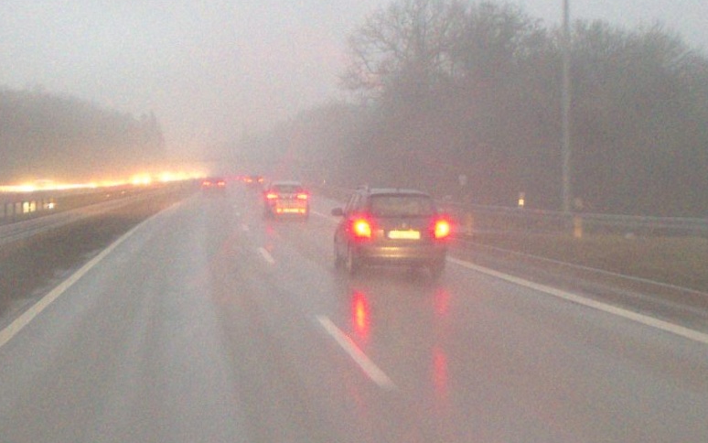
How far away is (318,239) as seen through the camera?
23510 mm

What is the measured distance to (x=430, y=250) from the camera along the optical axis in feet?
77.3

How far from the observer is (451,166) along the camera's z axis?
929 inches

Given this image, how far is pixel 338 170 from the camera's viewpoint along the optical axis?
2350 centimetres

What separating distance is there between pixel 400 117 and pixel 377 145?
556 mm

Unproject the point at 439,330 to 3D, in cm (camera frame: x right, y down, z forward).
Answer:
(134, 164, 2358)

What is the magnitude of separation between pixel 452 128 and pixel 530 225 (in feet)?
100

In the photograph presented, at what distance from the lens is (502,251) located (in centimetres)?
2363

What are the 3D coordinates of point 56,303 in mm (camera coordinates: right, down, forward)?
(-3797, 1005, 18652)

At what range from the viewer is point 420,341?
23.7m

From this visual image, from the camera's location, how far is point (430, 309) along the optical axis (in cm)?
2351

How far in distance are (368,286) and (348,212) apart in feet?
3.82

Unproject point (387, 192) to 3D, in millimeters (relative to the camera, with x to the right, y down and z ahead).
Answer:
(518, -441, 23693)

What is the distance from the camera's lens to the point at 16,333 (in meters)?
14.6

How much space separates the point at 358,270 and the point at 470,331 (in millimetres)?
1980

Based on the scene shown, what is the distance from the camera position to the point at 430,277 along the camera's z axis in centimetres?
2368
